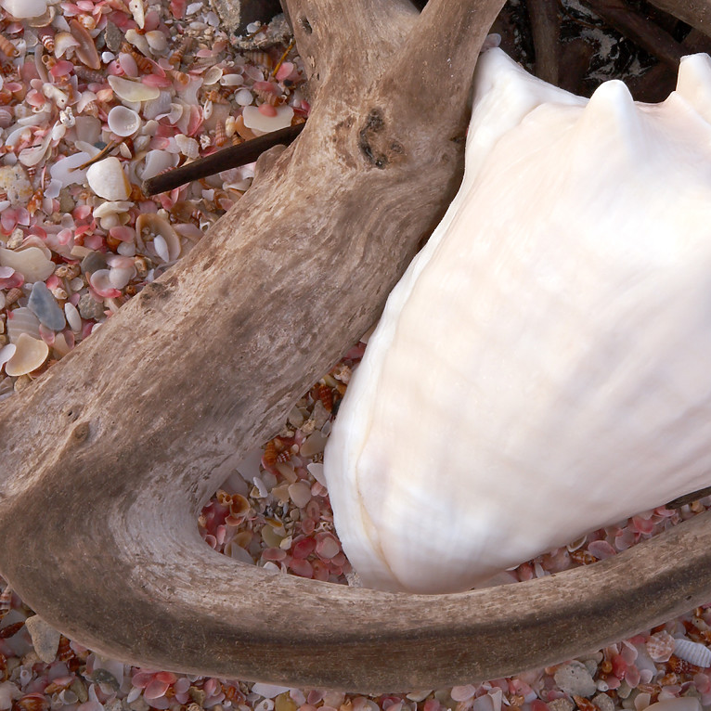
**Please report the distance between the lens and point (650,230).
A: 10.0 in
B: 16.3 in**
A

**Next, the distance between the small twig at pixel (220,160) and the curved driftwood limb at pixel (472,617).
A: 2.2 in
B: 3.7 in
C: 6.3 in
D: 10.6 in**
C

**With the curved driftwood limb at pixel (472,617) as zero, what's the depth of point (141,141)?
A: 5.4 in
B: 10.8 in**
A

**In this photo, does the white conch shell at pixel (642,316) lie less than 20 in from the point the shot was taken from?
A: Yes
B: No**
A

**Please report the distance between the lens and the small twig at pixel (220,160).
A: 9.0 in
B: 20.6 in
C: 13.6 in**
C

**Say whether point (534,162) is located less than 4.5 in from the camera that shot this.
A: Yes
B: No**
B

**dist point (534,162) to the white conch shell at pixel (642,316)?
A: 3.7 in
B: 1.8 in**
B

